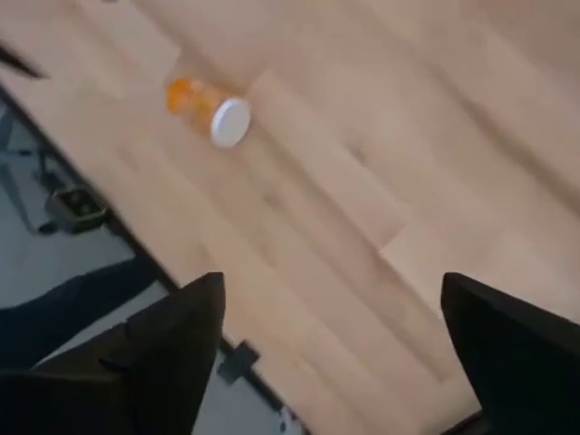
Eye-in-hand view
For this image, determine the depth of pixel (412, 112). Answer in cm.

Approximately 32 centimeters.

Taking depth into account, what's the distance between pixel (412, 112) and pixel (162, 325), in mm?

That's roughly 295 millimeters.

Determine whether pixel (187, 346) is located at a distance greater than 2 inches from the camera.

Yes.

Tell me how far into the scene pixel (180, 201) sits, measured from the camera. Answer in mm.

Estimated at 424 millimeters.

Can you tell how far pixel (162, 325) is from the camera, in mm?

I'd say 73 millimeters.

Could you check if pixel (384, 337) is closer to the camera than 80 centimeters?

Yes.

